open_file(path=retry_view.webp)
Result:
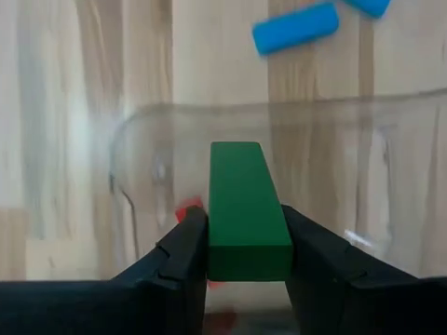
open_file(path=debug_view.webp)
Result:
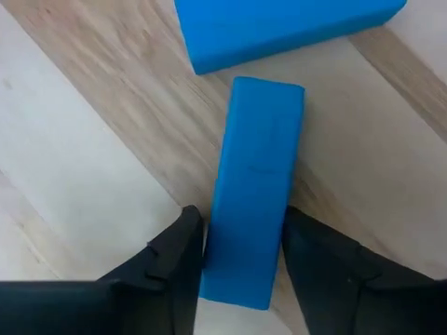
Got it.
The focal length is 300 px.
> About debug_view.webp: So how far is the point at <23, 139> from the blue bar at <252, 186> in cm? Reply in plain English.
The actual distance between the point at <23, 139> and the blue bar at <252, 186> is close to 9.0 cm.
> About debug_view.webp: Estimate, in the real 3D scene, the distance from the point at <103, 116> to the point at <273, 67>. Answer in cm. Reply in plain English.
A straight line from the point at <103, 116> to the point at <273, 67> would be 6.7 cm long.
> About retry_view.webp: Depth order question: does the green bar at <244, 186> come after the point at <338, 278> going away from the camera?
yes
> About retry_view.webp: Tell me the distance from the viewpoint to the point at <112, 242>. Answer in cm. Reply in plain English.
The estimated depth of the point at <112, 242> from the camera is 26.8 cm.
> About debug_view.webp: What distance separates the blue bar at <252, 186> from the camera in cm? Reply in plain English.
The estimated depth of the blue bar at <252, 186> from the camera is 9.8 cm.
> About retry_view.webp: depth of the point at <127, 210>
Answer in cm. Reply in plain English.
The point at <127, 210> has a depth from the camera of 26.9 cm.
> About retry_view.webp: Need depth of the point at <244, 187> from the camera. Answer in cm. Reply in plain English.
Measured from the camera, the point at <244, 187> is 11.1 cm away.
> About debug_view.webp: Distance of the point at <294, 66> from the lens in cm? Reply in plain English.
The point at <294, 66> appears at a camera distance of 11.3 cm.
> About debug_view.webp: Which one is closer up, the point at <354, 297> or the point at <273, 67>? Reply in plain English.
Between the point at <354, 297> and the point at <273, 67>, the one closer to the camera is the point at <354, 297>.
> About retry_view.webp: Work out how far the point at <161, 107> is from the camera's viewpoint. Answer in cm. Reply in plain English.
From the lens, the point at <161, 107> is about 26.9 cm away.
